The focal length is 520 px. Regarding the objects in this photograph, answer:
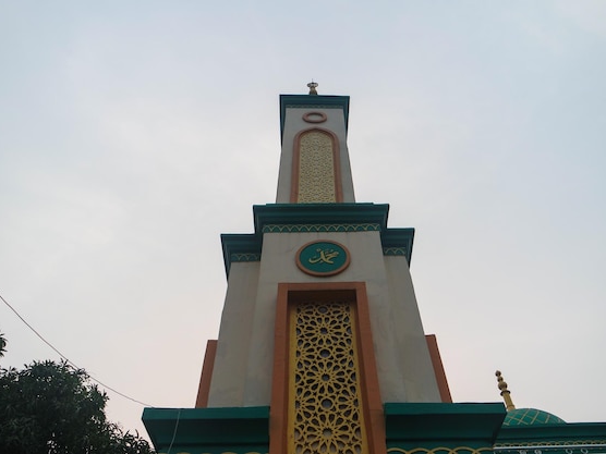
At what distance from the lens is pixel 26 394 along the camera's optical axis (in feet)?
22.6

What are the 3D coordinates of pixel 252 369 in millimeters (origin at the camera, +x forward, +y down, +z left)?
(5203, 1417, 502)

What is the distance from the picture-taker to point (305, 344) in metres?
5.38

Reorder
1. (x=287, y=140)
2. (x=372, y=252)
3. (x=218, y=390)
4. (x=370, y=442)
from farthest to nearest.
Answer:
(x=287, y=140)
(x=372, y=252)
(x=218, y=390)
(x=370, y=442)

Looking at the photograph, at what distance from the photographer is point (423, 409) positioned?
14.8ft

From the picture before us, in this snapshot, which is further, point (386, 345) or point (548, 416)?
point (548, 416)

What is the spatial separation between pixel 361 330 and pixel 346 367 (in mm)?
422

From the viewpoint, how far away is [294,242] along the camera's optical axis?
21.2 ft

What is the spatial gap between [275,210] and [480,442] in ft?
11.7

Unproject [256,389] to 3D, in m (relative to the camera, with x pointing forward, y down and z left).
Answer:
(5.03, 1.56, 0.44)

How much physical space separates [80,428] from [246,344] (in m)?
3.00

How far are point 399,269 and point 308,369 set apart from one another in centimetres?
212

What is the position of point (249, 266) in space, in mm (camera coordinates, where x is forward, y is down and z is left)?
(6753, 505, 694)

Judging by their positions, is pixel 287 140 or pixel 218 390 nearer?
pixel 218 390

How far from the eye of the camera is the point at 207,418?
4485mm

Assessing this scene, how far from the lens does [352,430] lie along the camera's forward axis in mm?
4600

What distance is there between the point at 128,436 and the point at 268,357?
3.62m

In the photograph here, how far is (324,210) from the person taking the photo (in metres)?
6.68

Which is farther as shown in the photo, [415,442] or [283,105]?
[283,105]

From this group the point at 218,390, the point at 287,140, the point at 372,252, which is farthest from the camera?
the point at 287,140

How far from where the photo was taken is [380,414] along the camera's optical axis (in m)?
4.63

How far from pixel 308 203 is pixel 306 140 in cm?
229

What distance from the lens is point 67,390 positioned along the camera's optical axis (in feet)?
23.4
